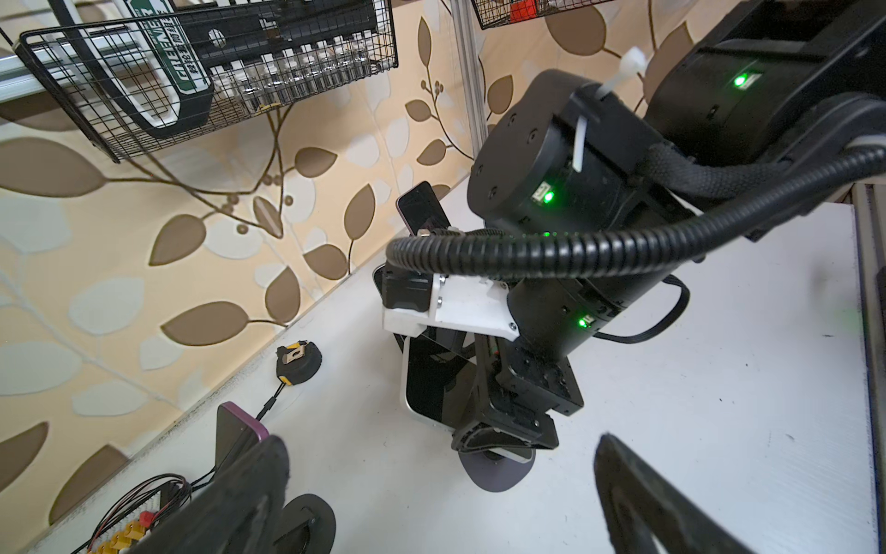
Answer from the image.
**Question:** fingertips to the dark phone located at (420, 208), forward component along the gripper's axis only? A rough figure will do.
**Answer:** About 42 cm.

**Question:** If the hand keeps moving straight where it points, how far until the fingertips are level with the purple-edged phone located at (241, 431)? A rough figure will do.
**Answer:** About 11 cm.

**Question:** Looking at the image, does the dark phone located at (420, 208) sit to the right of the end effector?
**Answer:** No.

